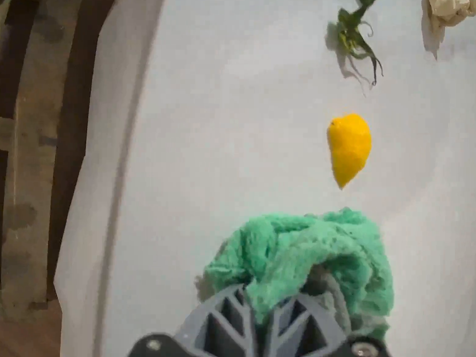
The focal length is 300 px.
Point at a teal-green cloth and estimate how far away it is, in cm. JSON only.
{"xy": [272, 253], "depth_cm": 11.0}
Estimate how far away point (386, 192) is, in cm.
20.1
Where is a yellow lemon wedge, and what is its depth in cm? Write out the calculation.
Pixel: (349, 135)
Opposite edges: (346, 115), (355, 176)
Size in the image = √((355 − 346)² + (176 − 115)²) = 62 px
Real size ≈ 3.3 cm
Distance = focal length × real size / size in the image = 300 × 3.3 / 62 = 16.0 cm
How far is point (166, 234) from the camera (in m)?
0.10
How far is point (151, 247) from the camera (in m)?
0.10
